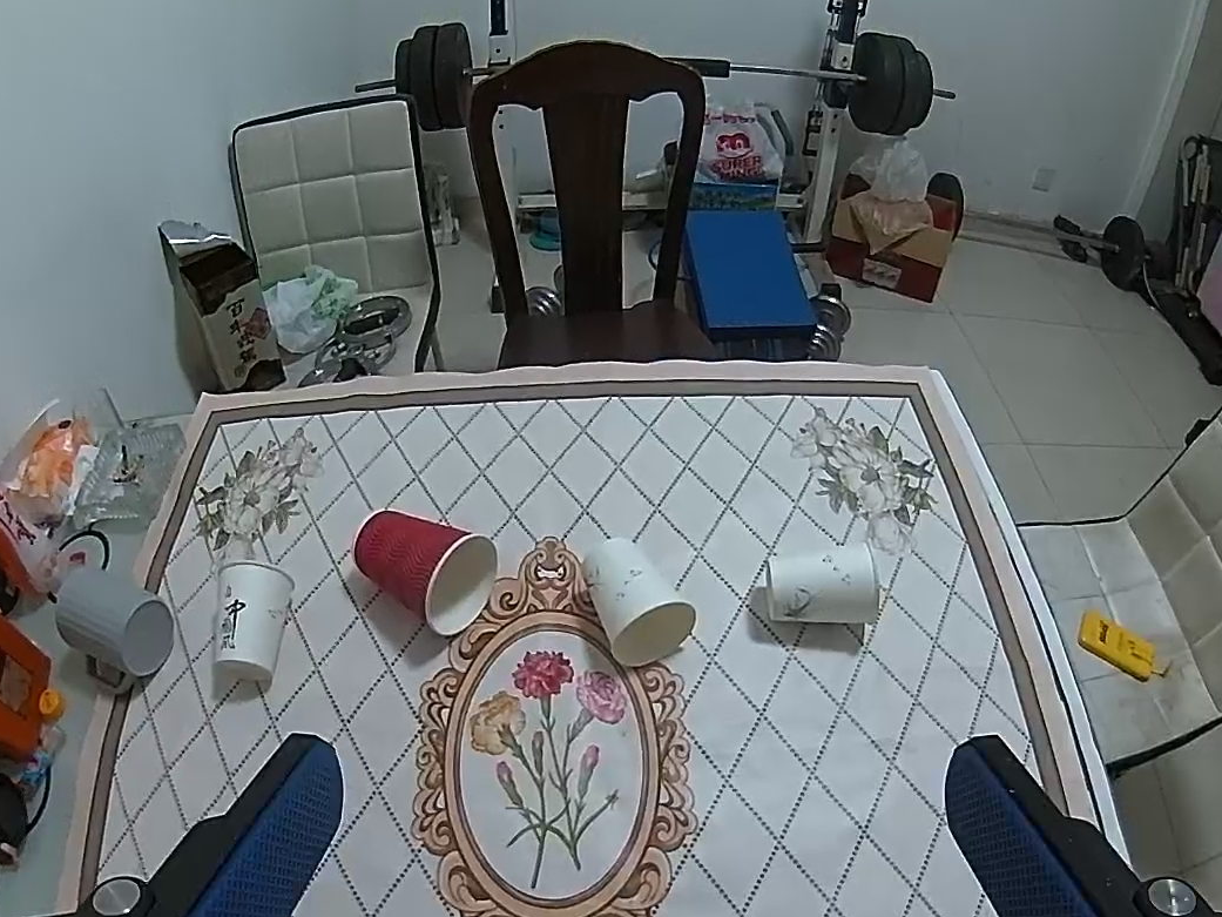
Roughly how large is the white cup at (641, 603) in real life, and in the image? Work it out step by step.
Actual size ≈ 10.6 cm
Opposite edges: (616, 539), (663, 658)
Apparent size = √((663 − 616)² + (658 − 539)²) = 128 px
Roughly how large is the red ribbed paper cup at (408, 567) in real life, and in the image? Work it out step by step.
Actual size ≈ 12.7 cm
Opposite edges: (353, 549), (489, 594)
Apparent size = √((489 − 353)² + (594 − 549)²) = 143 px
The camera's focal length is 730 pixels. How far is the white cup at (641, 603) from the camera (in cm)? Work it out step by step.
Depth = focal length × actual size ÷ apparent size = 730 × 10.6 ÷ 128 = 60.5 cm
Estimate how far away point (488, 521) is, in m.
0.684
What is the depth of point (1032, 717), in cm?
56.9
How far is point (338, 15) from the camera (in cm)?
162.8
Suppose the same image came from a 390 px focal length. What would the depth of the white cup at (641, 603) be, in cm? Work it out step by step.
Depth = focal length × actual size ÷ apparent size = 390 × 10.6 ÷ 128 = 32.3 cm
